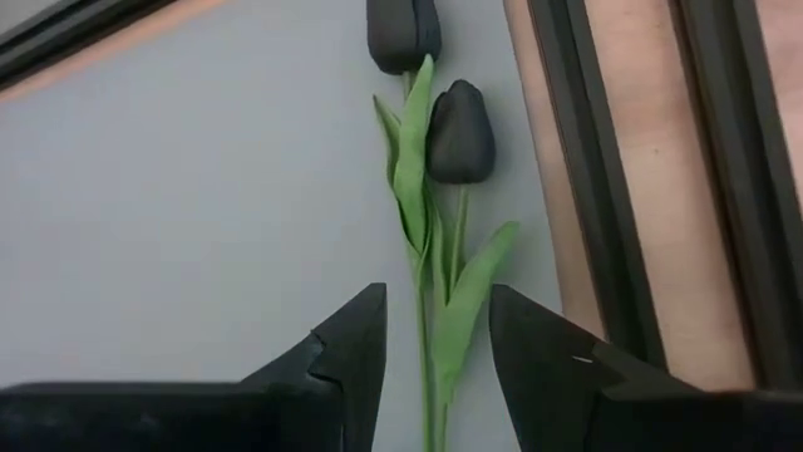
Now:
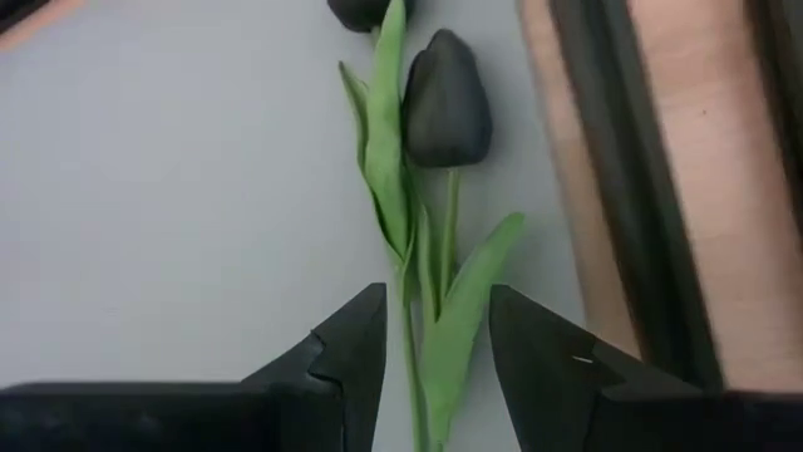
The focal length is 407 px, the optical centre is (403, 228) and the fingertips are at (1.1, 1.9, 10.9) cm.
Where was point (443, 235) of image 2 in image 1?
[453, 237]
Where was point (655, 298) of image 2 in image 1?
[616, 290]
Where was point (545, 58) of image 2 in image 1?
[537, 102]
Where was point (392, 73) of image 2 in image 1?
[422, 112]
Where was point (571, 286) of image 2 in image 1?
[552, 280]
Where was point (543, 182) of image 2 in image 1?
[534, 197]
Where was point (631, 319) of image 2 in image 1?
[598, 307]
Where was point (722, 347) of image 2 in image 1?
[665, 330]
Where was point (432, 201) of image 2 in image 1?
[445, 209]
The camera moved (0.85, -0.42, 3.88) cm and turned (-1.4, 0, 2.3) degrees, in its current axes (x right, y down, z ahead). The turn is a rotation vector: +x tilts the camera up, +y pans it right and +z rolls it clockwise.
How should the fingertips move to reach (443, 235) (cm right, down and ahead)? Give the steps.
Same point in image 1: (453, 237)
Lens distortion: small
Corrected for the turn = (453, 237) rotated by (1.4, 0, -2.3) degrees = (453, 225)
Parallax in x = 453 - 443 = 10 px
Pixels from centre = 453 - 403 = 50 px
Depth = (focal length × move right - pixels from centre × move ahead) / parallax = (407 × 0.85 - 50 × 3.88) / 10 = (345.95 - 194) / 10 = 151.95 / 10 = 15.2 cm
Right of the camera = (x - centre x) × depth / focal length = (443 - 403) × 15.2 / 407 = 1.5 cm
Down from the camera = (y - centre y) × depth / focal length = (235 - 228) × 15.2 / 407 = 0.3 cm
From the fingertips = (right, down, depth) - fingertips = (1.5, 0.3, 15.2) - (1.1, 1.9, 10.9) = (0.4, -1.6, 4.3) cm
Between the fingers? no
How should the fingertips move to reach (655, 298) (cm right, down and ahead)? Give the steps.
Same point in image 1: (616, 290)
Lens distortion: small
Corrected for the turn = (616, 290) rotated by (1.4, 0, -2.3) degrees = (617, 271)
Parallax in x = 617 - 655 = -38 px
Pixels from centre = 617 - 403 = 214 px
Depth = (focal length × move right - pixels from centre × move ahead) / parallax = (407 × 0.85 - 214 × 3.88) / (-38) = (345.95 - 830.32) / (-38) = -484.37 / (-38) = 12.7 cm
Right of the camera = (x - centre x) × depth / focal length = (655 - 403) × 12.7 / 407 = 7.9 cm
Down from the camera = (y - centre y) × depth / focal length = (298 - 228) × 12.7 / 407 = 2.2 cm
From the fingertips = (right, down, depth) - fingertips = (7.9, 2.2, 12.7) - (1.1, 1.9, 10.9) = (6.8, 0.3, 1.8) cm
Between the fingers? no
